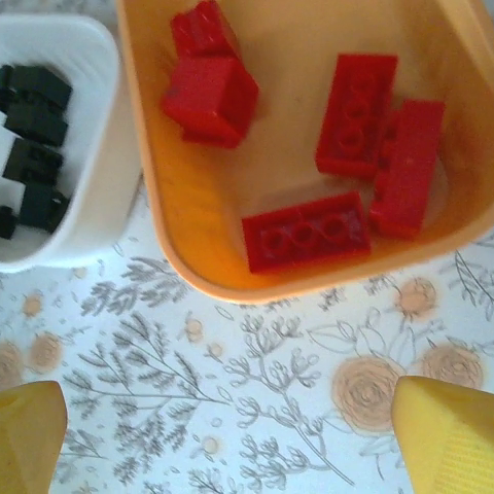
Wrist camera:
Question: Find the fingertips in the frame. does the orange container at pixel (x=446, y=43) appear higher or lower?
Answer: Higher.

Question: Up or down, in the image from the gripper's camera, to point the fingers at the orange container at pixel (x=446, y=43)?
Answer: Up.

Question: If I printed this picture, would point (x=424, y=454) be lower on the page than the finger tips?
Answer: Yep.

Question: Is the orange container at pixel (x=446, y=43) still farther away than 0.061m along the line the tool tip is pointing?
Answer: Yep.

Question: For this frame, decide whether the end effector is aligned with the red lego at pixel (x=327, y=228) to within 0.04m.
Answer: Nope.

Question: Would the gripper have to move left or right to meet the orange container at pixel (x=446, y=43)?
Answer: Right.

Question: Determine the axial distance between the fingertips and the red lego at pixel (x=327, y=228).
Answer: 0.127m.

